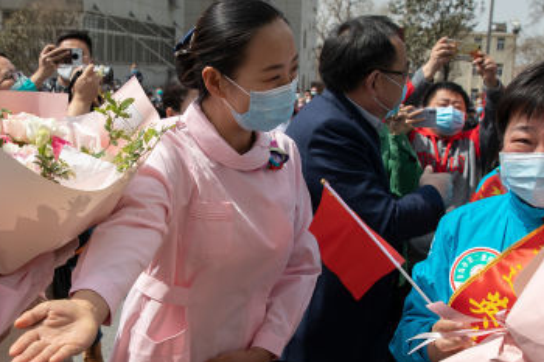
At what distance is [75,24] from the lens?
31121 millimetres

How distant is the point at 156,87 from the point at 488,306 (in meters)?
35.0

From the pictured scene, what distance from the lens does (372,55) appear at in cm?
305

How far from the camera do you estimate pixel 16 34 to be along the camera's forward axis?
28529 millimetres

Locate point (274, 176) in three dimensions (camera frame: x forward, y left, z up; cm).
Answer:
(240, -1, 1)

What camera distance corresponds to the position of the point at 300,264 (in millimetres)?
2510

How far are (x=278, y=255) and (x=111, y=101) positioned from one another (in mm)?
687

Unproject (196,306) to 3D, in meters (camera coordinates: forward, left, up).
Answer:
(2.22, 0.22, -0.36)

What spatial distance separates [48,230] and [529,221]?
1300mm

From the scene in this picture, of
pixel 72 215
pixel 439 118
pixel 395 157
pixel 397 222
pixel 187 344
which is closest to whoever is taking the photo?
pixel 72 215

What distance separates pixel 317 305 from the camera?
2.84m

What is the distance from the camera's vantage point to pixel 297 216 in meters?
2.52

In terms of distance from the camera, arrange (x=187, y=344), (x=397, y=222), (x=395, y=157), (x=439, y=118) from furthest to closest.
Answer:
1. (x=439, y=118)
2. (x=395, y=157)
3. (x=397, y=222)
4. (x=187, y=344)

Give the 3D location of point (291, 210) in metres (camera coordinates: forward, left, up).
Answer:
(2.43, -0.06, -0.09)

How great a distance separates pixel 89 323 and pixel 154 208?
501mm

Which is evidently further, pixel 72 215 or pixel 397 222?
pixel 397 222

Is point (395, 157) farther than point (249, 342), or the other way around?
point (395, 157)

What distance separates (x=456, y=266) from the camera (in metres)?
2.19

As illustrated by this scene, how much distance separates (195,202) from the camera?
2201 mm

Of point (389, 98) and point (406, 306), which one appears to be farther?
point (389, 98)

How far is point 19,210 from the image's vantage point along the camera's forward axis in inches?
64.6

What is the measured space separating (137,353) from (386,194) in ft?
3.96

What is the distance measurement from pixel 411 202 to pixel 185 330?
3.75 feet
